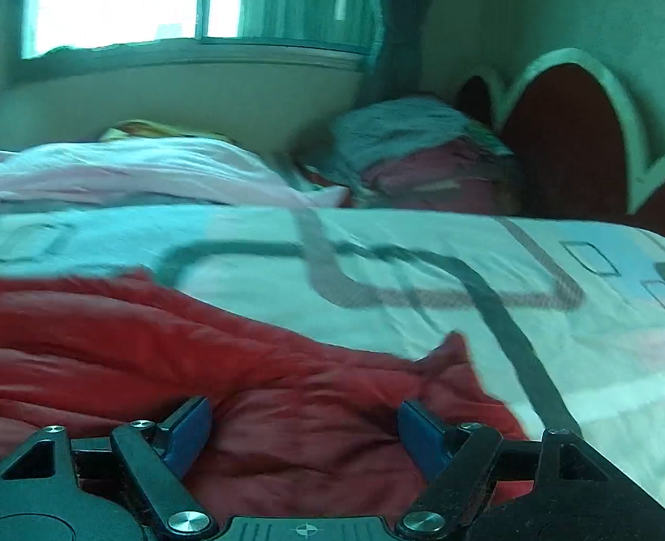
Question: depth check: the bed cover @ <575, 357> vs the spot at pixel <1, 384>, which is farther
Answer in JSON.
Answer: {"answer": "bed cover @ <575, 357>"}

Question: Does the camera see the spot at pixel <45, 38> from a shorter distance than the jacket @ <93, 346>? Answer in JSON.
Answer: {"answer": false}

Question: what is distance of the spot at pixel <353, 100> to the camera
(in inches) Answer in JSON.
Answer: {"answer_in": 61.5}

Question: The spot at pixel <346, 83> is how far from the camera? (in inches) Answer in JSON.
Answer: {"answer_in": 60.0}

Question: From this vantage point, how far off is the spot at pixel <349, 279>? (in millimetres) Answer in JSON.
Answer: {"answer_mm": 276}

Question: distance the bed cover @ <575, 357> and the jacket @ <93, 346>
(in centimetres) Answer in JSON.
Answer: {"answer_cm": 27.8}

